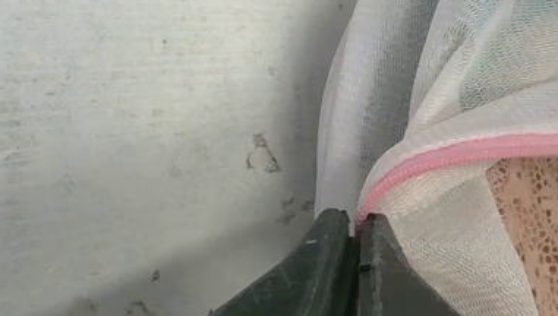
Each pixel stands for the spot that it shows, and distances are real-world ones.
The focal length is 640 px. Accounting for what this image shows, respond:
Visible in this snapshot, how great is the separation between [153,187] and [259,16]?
0.065 m

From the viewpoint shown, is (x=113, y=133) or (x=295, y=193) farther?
(x=295, y=193)

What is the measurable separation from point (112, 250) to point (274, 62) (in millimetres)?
77

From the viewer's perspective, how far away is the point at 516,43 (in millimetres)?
169

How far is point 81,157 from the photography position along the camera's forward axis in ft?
0.568

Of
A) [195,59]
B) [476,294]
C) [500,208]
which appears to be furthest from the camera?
[195,59]

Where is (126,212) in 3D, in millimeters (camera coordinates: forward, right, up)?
(179, -40, -15)

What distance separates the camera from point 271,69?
0.208 m

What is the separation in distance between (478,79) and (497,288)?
0.181ft

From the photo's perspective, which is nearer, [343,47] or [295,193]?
[343,47]

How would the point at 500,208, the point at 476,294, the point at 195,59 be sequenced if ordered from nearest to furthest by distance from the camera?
1. the point at 476,294
2. the point at 500,208
3. the point at 195,59

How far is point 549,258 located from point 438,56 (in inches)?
2.76

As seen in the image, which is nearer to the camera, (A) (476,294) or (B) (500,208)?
(A) (476,294)

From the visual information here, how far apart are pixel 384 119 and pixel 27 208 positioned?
0.092m

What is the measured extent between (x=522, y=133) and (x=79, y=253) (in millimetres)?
116

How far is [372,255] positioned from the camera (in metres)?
0.110

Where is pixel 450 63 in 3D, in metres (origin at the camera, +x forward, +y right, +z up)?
(0.161, 0.045, 0.025)

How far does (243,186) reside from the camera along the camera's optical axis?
0.661 feet

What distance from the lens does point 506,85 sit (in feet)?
0.553

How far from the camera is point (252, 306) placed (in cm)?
9.0

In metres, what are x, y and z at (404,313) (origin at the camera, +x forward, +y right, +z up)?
(0.084, 0.017, -0.021)

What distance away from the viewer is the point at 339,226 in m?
0.130

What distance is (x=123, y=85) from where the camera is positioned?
0.180 m
